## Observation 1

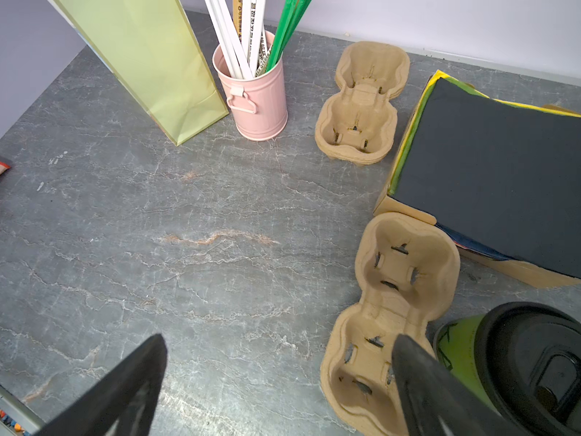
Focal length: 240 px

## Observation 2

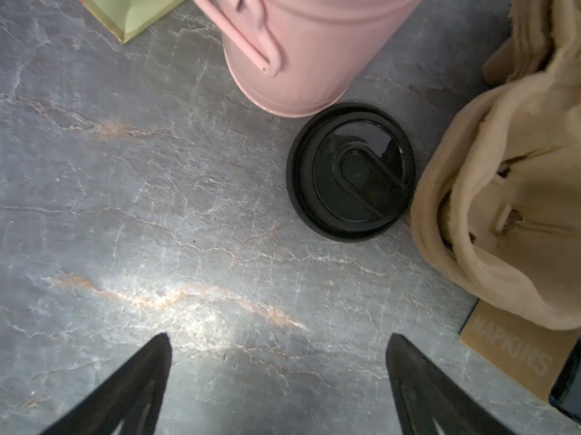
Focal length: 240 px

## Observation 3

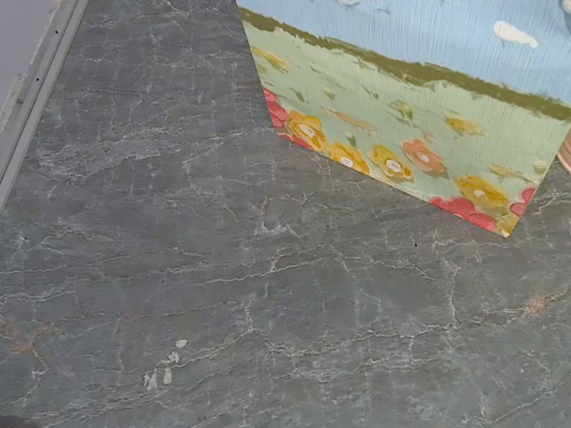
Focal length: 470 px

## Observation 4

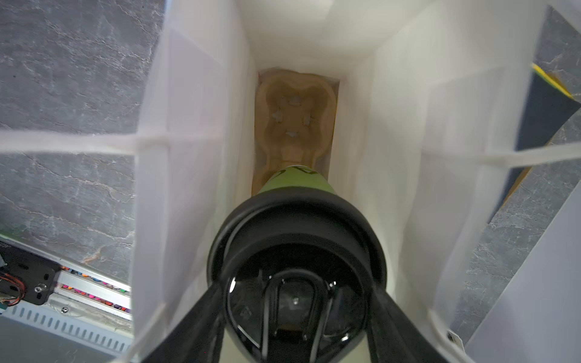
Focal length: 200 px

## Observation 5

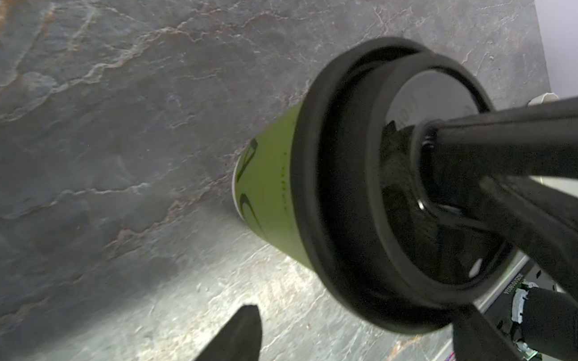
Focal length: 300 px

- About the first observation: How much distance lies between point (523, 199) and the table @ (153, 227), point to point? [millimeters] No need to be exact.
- 490 millimetres
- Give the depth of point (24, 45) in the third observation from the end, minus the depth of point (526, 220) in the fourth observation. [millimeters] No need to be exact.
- 156 millimetres
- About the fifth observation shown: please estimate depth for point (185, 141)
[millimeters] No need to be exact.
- 172 millimetres
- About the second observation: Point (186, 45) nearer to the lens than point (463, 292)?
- yes
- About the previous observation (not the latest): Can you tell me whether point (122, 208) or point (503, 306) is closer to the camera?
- point (122, 208)
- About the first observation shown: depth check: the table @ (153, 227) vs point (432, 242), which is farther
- the table @ (153, 227)
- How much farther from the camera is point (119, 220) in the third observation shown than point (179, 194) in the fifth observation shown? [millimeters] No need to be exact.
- 236 millimetres
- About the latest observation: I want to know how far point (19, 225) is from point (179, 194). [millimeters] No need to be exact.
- 57 millimetres
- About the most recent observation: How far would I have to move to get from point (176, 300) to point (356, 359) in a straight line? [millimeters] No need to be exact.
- 129 millimetres
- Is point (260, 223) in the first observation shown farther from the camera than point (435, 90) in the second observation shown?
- yes
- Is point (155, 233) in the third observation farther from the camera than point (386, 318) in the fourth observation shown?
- yes
